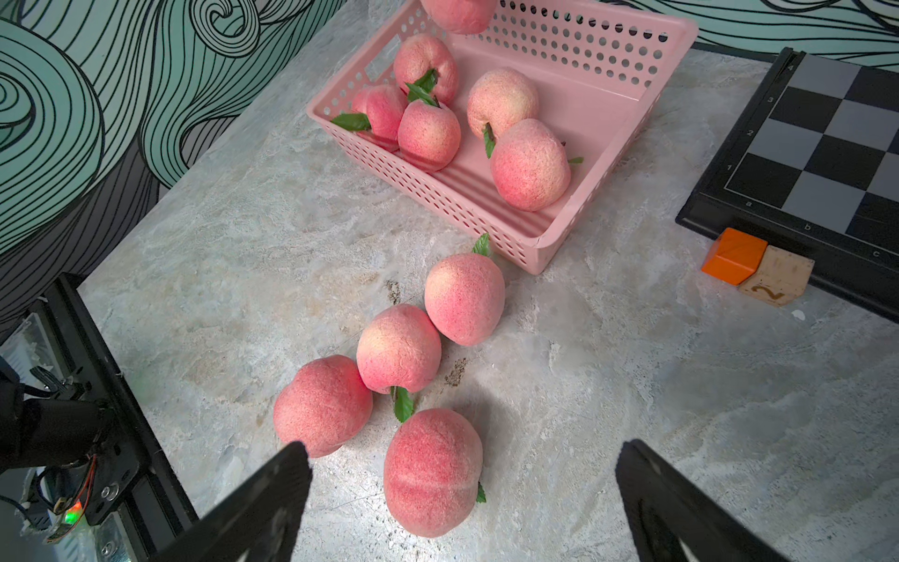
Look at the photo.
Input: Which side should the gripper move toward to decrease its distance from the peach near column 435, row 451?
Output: left
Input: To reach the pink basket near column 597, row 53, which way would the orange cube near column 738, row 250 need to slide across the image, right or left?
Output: left
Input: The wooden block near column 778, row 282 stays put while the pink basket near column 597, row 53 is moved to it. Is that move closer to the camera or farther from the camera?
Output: closer
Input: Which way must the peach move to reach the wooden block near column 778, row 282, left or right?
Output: right
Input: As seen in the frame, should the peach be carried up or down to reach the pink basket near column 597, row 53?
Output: up
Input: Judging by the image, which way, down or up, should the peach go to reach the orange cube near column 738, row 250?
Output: up
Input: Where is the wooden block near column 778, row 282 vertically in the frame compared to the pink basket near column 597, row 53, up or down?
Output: down
